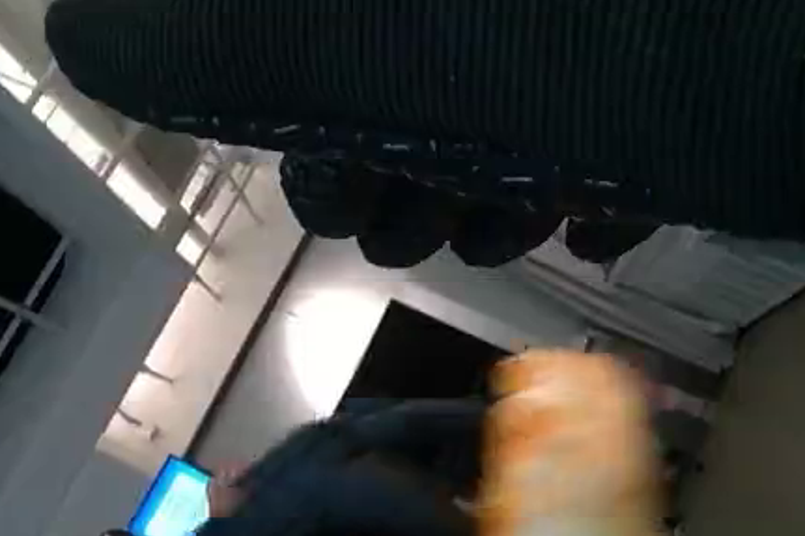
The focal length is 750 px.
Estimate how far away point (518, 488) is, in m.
0.178
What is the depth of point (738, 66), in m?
0.072
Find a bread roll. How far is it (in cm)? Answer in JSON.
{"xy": [568, 492], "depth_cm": 17.4}
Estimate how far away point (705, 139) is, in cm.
7.5
